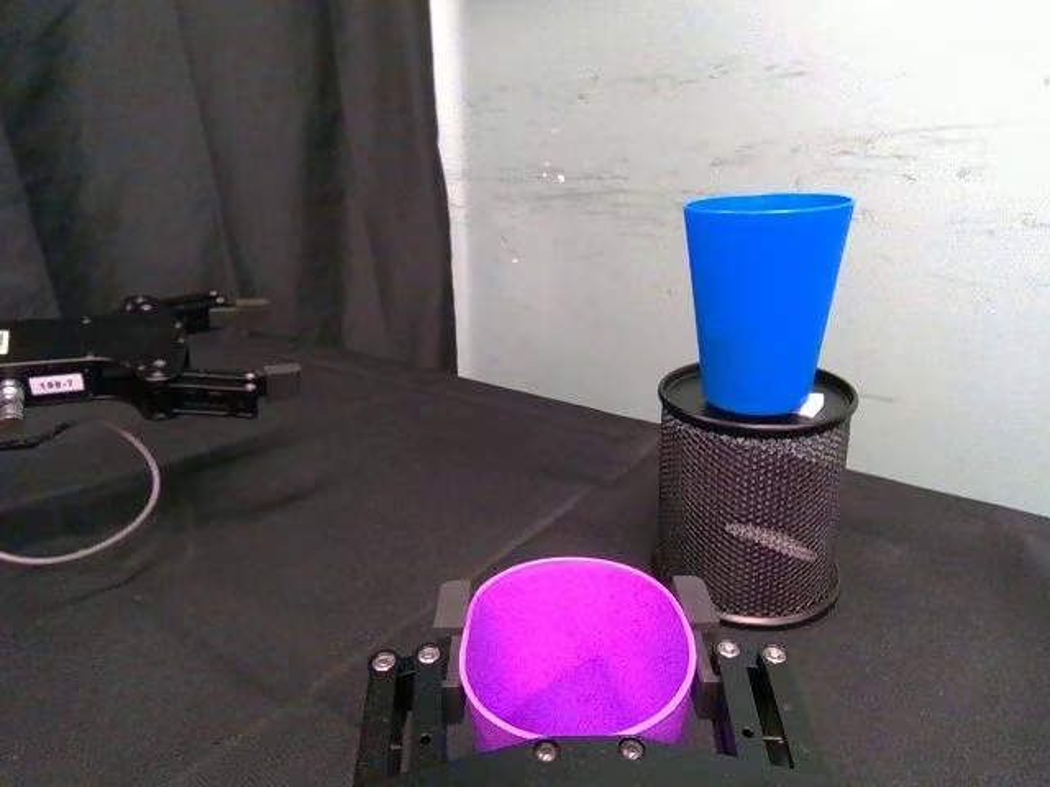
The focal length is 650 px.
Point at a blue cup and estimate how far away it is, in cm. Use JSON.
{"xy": [763, 250], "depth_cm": 22.8}
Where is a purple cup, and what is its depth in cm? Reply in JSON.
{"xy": [578, 643], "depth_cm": 16.9}
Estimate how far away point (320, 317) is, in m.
0.911
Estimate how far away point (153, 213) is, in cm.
73.3
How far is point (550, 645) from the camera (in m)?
0.169
